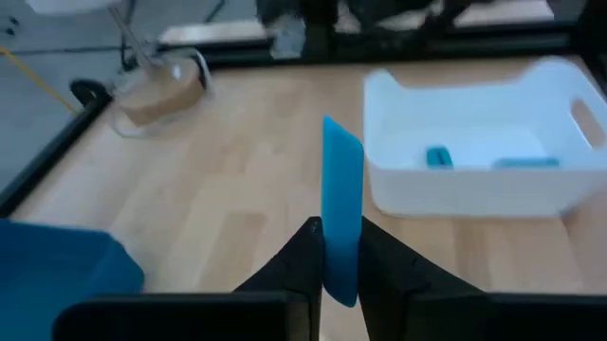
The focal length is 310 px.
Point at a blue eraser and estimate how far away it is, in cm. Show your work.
Location: (342, 147)
Edges: (339, 301), (344, 129)
Size in the image = sqrt((344 - 339)^2 + (301 - 129)^2) = 172 px
True size: about 5.0 cm
Depth = focal length * true size / size in the image = 310 * 5.0 / 172 = 9.0 cm
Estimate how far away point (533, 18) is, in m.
0.45
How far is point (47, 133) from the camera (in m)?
2.11
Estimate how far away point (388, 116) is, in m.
0.35
